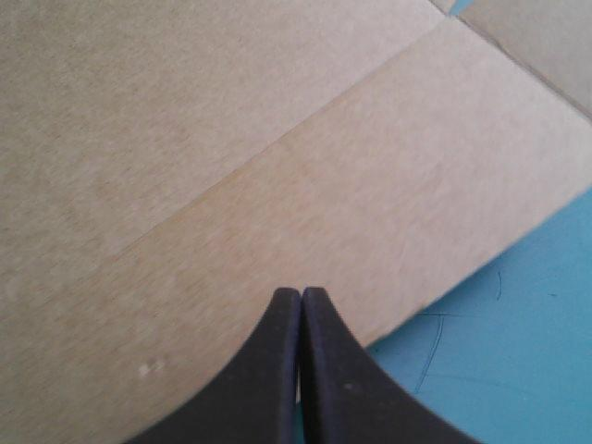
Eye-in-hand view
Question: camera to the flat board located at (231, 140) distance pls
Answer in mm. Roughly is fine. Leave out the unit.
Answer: 266

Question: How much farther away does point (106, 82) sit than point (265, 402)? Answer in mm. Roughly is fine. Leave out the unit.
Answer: 219

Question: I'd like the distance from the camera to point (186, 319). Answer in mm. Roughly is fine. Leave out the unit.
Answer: 221

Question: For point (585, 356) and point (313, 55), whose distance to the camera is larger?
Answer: point (313, 55)

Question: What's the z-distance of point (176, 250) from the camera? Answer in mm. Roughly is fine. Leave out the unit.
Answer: 238

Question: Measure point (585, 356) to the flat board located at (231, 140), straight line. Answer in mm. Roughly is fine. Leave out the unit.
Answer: 209

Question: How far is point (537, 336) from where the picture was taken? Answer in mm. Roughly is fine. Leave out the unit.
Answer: 218

